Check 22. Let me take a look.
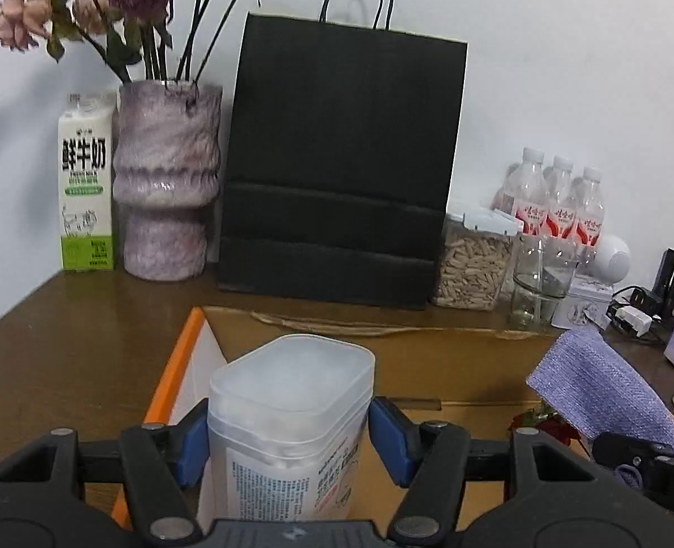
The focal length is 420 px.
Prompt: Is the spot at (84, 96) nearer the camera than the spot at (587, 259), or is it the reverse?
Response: The spot at (84, 96).

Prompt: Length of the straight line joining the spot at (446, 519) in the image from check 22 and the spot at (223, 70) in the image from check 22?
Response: Roughly 561mm.

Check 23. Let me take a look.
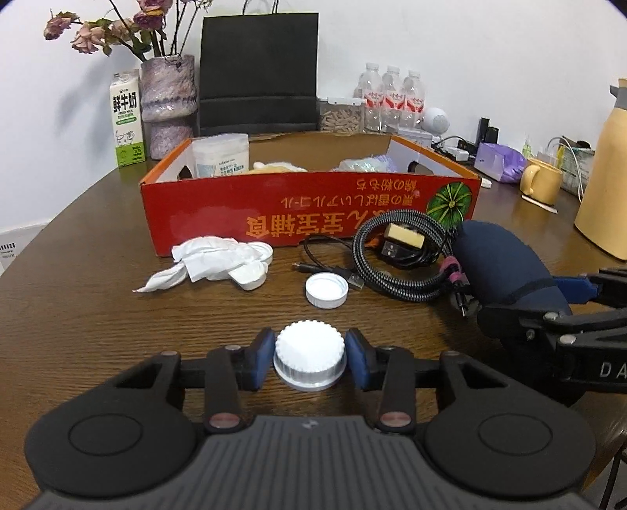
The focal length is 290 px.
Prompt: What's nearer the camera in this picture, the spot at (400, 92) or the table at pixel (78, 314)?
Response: The table at pixel (78, 314).

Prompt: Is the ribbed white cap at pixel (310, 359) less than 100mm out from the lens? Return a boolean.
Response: False

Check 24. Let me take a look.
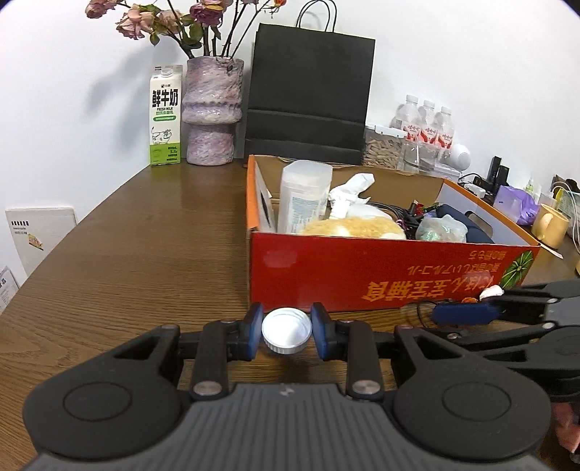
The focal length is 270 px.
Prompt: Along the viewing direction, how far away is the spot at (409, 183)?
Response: Roughly 401mm.

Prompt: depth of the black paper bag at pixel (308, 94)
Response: Roughly 503mm.

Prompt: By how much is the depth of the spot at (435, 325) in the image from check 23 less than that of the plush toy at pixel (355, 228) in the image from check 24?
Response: 34mm.

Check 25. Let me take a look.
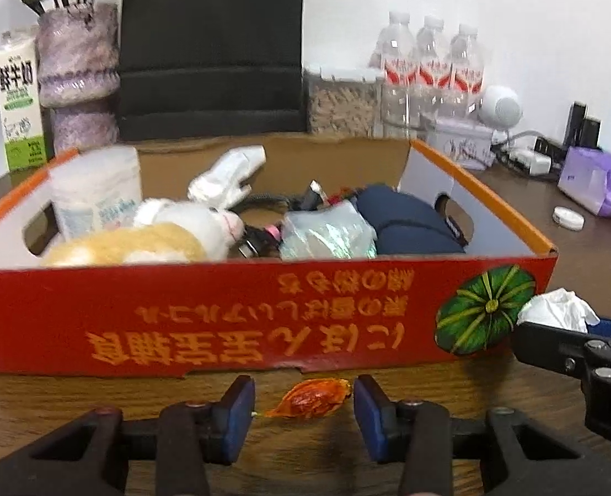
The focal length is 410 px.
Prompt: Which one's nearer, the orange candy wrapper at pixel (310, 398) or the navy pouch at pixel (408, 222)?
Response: The orange candy wrapper.

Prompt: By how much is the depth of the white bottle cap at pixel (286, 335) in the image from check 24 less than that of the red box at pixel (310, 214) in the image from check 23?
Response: 112mm.

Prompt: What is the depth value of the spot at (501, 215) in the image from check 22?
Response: Roughly 541mm.

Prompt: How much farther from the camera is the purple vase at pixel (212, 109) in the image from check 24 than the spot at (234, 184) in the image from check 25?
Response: 123mm.

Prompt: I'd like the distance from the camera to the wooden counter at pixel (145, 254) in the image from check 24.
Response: Roughly 254mm.

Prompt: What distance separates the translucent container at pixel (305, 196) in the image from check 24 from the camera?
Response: Roughly 254mm.

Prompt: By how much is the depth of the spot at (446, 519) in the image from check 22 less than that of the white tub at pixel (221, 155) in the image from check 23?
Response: 233mm.

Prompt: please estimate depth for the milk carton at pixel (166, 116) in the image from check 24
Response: Roughly 502mm.

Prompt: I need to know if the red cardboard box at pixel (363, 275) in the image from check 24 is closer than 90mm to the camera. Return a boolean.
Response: False

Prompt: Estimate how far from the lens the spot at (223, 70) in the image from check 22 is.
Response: Roughly 496mm.

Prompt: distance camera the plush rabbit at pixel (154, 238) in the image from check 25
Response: Roughly 203mm.

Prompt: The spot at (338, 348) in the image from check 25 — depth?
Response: Roughly 195mm.

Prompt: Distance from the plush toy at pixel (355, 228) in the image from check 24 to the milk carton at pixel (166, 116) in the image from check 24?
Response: Roughly 500mm.

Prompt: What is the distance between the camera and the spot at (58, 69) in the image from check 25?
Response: Roughly 462mm.

